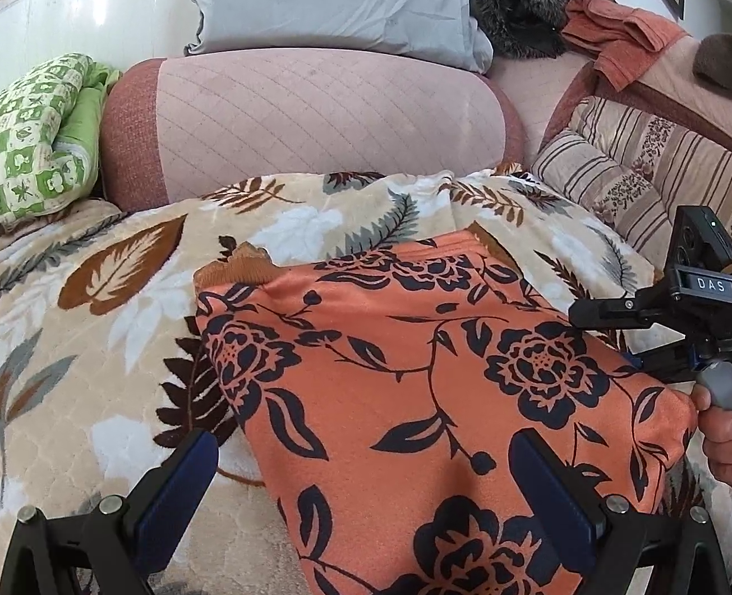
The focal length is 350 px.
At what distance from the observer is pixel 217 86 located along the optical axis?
38.6 centimetres

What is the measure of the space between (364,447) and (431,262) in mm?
169

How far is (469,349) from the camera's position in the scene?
17.5 cm

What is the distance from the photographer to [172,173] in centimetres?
39.4

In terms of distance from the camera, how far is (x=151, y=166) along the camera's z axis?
377 millimetres

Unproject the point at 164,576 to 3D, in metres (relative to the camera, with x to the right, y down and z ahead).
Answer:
(-0.098, 0.131, 0.103)

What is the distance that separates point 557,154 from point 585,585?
797 mm

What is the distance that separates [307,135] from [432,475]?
47.2cm

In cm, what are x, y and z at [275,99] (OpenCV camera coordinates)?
(-12.6, -28.5, 42.3)

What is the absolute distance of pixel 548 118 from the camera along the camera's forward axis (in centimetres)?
64.7

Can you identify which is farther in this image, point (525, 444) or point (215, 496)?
point (215, 496)

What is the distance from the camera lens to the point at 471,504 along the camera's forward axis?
0.11m

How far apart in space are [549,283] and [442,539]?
0.32m

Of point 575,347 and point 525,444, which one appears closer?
point 525,444

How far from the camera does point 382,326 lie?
0.626ft

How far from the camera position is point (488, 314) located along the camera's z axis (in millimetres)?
201

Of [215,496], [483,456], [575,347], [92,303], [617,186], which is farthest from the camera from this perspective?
[617,186]

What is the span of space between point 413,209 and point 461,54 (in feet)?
1.60

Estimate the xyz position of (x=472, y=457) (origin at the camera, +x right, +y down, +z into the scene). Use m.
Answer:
(0.043, 0.063, 0.123)

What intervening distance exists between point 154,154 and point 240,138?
0.12 m

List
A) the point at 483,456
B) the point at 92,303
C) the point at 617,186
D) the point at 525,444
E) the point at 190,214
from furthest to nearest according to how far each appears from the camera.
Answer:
the point at 617,186, the point at 190,214, the point at 92,303, the point at 483,456, the point at 525,444

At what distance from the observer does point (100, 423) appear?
0.513 ft

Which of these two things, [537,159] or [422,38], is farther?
[537,159]
